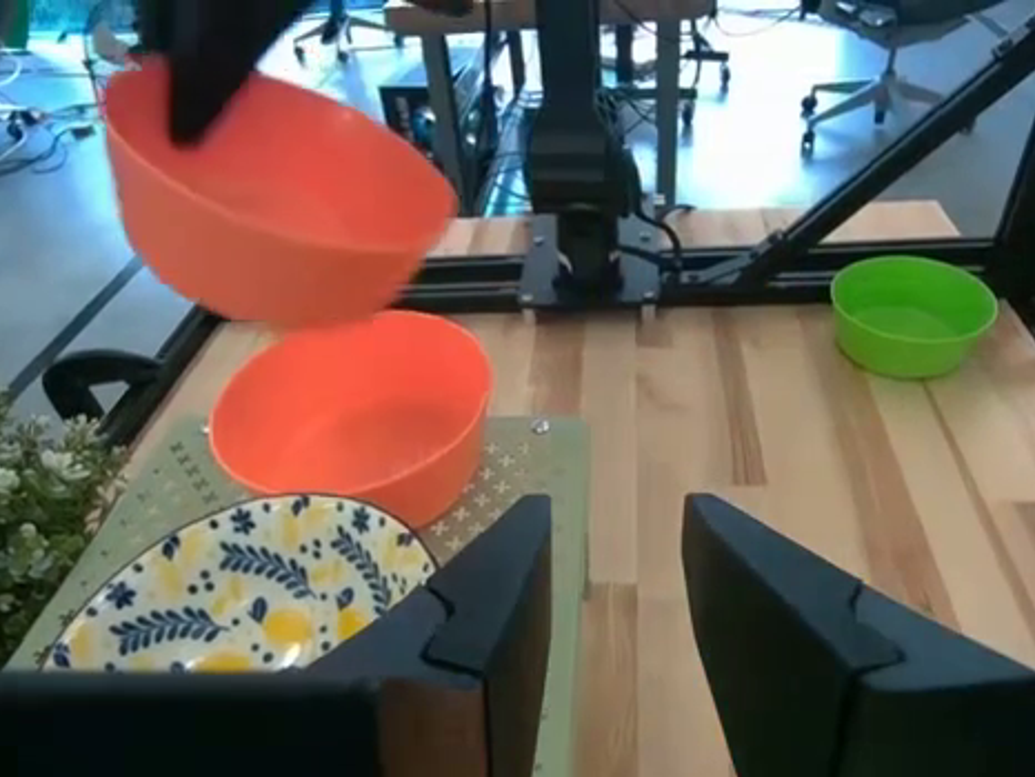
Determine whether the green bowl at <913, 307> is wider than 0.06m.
Yes.
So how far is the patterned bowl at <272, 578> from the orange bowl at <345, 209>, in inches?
5.8in.
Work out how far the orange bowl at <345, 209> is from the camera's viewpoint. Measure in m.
0.293m.
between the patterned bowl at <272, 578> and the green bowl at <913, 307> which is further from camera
The green bowl.
